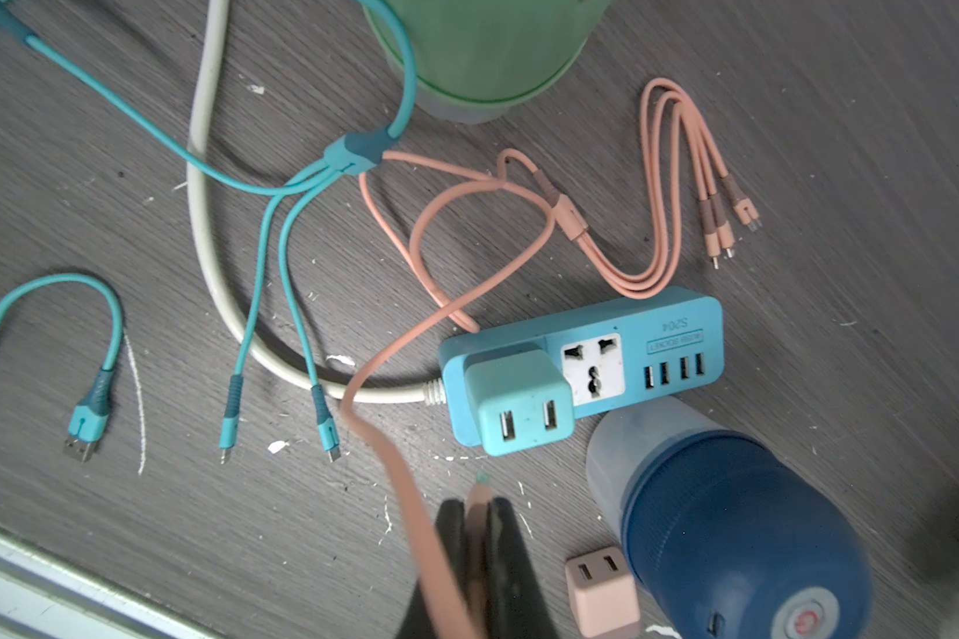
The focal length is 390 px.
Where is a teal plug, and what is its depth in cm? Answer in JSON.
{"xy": [92, 411], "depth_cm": 19.3}
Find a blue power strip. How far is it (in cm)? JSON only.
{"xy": [630, 350], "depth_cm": 20.6}
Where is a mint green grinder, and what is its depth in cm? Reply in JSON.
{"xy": [498, 26], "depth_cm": 10.9}
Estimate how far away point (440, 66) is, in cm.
12.7
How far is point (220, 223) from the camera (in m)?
0.193
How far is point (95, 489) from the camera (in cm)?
20.8
